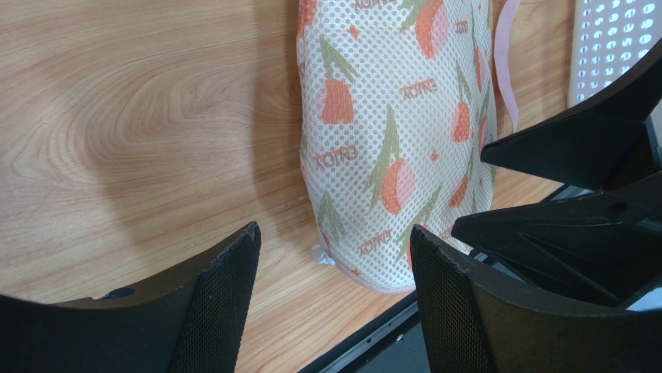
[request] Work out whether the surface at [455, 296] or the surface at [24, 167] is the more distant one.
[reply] the surface at [24, 167]
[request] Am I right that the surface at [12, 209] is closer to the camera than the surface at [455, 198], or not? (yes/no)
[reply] yes
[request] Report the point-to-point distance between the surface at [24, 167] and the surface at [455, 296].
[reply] 17.0 centimeters
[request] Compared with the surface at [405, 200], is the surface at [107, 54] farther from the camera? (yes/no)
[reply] no
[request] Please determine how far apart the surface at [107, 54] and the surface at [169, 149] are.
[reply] 4.7 centimeters
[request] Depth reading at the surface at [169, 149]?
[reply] 16.2 centimeters
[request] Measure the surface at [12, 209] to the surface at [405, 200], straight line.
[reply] 17.7 centimeters
